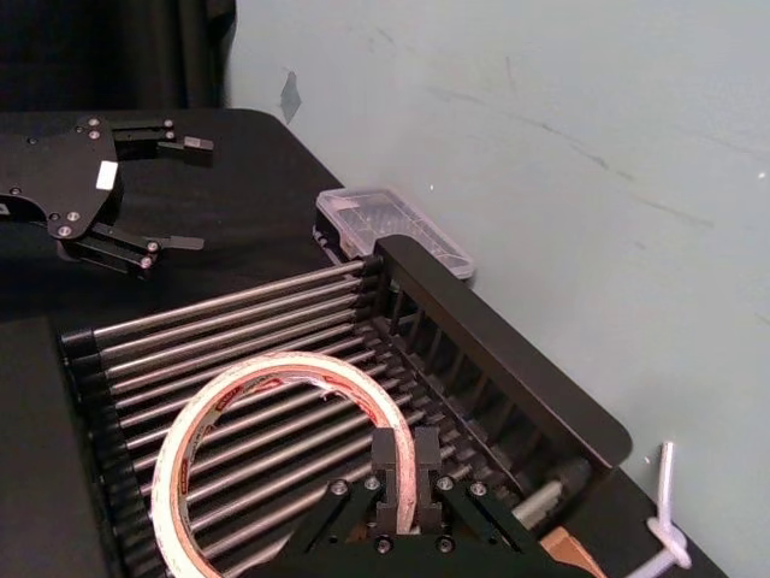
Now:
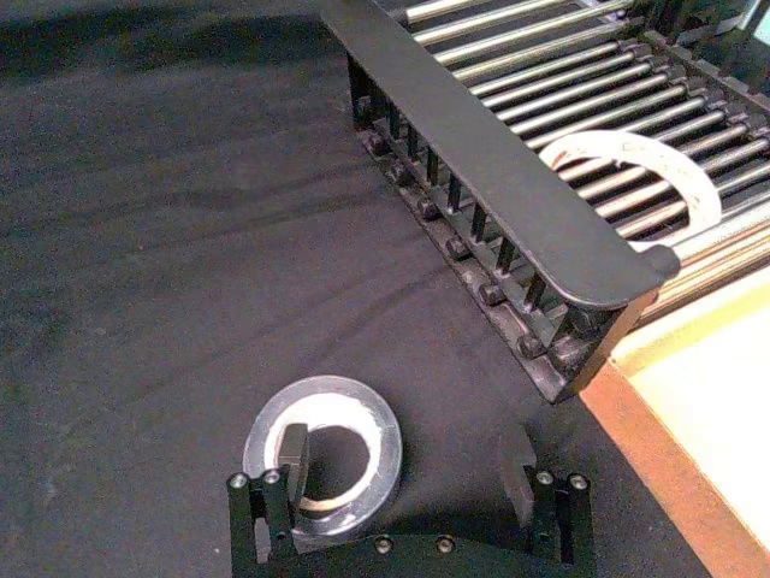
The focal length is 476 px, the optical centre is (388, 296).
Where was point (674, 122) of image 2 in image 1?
hidden
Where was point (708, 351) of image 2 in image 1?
out of view
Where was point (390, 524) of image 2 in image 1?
out of view
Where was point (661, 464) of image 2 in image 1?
out of view
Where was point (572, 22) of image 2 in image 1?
[298, 319]
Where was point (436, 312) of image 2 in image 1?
out of view
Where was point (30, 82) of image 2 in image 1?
out of view
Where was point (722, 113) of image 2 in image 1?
[423, 416]
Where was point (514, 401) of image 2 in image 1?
out of view
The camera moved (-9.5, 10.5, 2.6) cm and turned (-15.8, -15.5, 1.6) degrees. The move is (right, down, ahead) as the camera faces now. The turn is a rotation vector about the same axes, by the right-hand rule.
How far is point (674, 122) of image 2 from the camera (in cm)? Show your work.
In image 1: hidden, so can't triangulate
Estimated depth ~ 30.5 cm
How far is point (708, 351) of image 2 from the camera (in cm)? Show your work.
In image 1: out of view, so can't triangulate
Estimated depth ~ 21.6 cm
